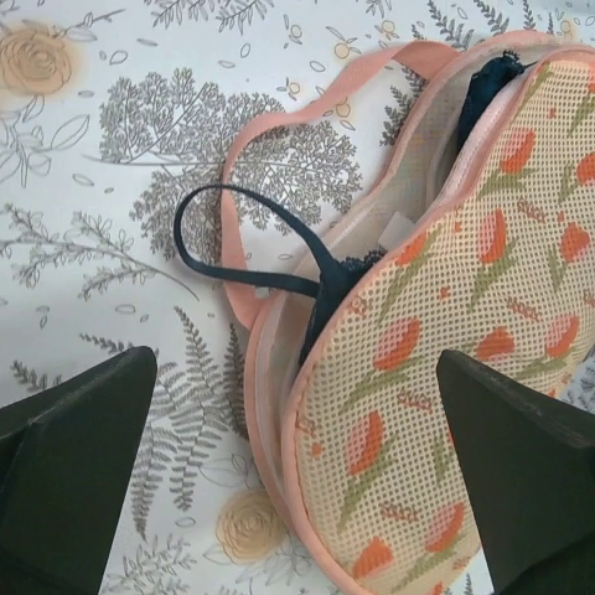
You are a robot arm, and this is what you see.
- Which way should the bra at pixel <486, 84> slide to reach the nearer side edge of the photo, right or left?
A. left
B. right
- B.
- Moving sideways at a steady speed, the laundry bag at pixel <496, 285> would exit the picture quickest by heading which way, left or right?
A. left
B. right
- B.
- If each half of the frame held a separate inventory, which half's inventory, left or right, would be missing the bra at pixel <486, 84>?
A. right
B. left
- B.
